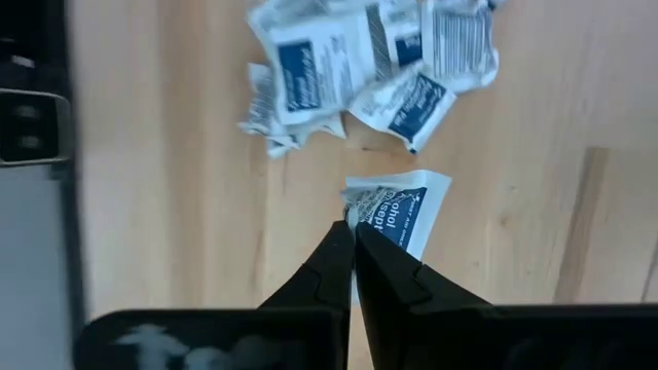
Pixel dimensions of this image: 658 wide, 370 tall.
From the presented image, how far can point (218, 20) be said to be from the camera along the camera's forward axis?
20.5cm

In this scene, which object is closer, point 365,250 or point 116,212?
point 365,250

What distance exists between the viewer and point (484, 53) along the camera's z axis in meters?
0.174

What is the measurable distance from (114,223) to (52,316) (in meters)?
0.122

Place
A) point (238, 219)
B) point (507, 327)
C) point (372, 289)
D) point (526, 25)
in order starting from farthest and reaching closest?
point (238, 219) > point (526, 25) > point (372, 289) > point (507, 327)

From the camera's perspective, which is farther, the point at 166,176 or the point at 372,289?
the point at 166,176

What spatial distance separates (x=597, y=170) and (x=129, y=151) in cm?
30.4

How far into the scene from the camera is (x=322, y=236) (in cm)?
23.0

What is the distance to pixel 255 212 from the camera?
236mm

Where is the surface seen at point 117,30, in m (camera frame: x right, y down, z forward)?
(-0.137, -0.102, 0.218)

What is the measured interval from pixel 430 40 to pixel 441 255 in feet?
0.429

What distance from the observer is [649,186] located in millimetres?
188

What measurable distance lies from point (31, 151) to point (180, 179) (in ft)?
0.297

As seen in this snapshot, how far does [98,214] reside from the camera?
0.855 feet

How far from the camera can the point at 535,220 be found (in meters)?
0.204

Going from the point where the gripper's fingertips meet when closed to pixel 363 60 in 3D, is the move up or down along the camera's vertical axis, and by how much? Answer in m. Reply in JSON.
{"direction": "up", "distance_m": 0.087}

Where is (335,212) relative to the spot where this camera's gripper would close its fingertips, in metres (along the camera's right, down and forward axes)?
(-0.004, -0.001, 0.114)

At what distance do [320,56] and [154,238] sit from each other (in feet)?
0.613

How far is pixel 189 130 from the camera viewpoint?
229 millimetres

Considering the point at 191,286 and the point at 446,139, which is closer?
the point at 446,139

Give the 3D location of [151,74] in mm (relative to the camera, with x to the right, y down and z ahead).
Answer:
(-116, -74, 223)

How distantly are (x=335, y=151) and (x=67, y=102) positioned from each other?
0.189 meters

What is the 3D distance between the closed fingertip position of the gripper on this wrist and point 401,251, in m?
0.025

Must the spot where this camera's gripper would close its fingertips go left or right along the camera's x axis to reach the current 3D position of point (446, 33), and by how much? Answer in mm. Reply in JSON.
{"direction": "right", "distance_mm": 52}

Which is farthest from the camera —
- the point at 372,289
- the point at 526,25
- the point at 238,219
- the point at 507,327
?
the point at 238,219

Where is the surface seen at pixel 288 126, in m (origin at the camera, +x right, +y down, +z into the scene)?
(-0.022, -0.034, 0.198)

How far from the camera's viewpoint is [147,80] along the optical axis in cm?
22.4
